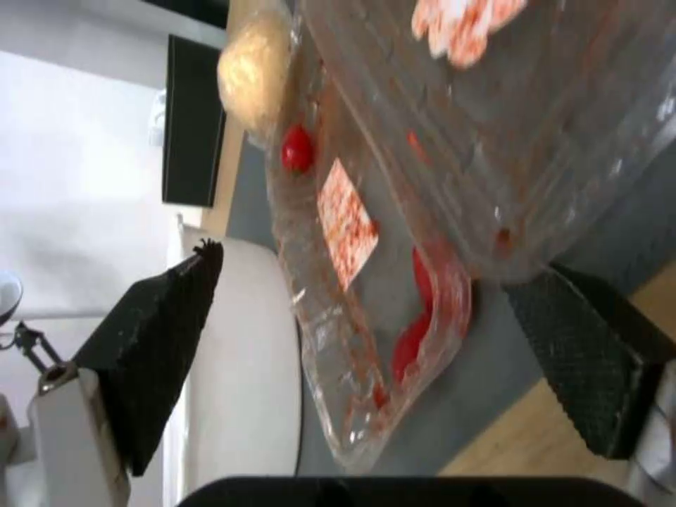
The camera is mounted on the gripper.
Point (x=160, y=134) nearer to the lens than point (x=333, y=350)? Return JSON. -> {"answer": false}
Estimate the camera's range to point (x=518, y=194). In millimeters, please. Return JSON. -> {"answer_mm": 118}
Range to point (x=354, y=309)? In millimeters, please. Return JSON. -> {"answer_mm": 188}
